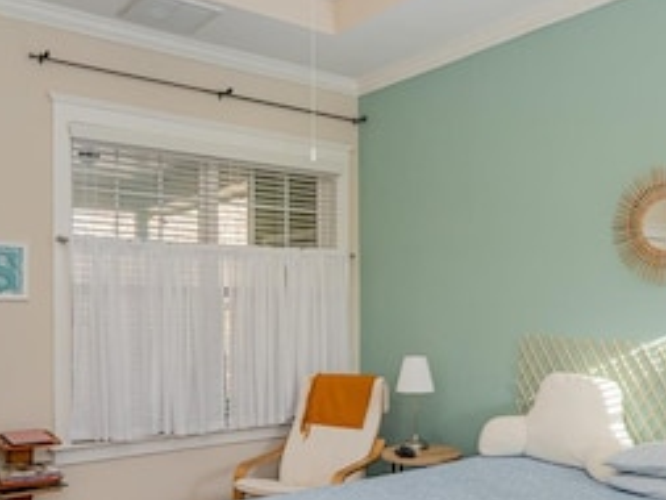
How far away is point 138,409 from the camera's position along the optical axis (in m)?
4.00

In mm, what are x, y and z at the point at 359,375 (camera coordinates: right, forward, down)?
(171, 4530, 779)

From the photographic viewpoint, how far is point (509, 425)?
3458mm

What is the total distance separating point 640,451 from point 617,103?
5.22ft

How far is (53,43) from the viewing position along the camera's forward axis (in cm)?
397

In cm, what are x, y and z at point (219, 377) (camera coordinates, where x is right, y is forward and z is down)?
(-64, 428, 74)

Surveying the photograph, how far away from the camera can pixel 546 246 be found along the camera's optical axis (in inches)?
147

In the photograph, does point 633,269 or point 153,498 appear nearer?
point 633,269

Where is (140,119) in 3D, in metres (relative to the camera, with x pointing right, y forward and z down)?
(-1.02, 4.19, -0.68)

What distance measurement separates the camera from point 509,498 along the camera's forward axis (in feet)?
8.79

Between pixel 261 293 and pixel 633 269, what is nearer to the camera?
pixel 633 269

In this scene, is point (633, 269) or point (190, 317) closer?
point (633, 269)

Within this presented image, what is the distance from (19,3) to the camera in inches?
152

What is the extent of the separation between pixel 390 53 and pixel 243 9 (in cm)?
99

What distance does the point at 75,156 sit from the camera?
403 centimetres

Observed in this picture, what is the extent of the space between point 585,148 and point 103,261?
2.49 metres

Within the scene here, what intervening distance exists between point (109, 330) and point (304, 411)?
3.85ft

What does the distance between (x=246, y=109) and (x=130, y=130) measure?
2.44 feet

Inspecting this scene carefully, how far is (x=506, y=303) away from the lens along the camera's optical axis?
392 cm

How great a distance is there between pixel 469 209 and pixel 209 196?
1502mm

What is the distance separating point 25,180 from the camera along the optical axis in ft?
12.5
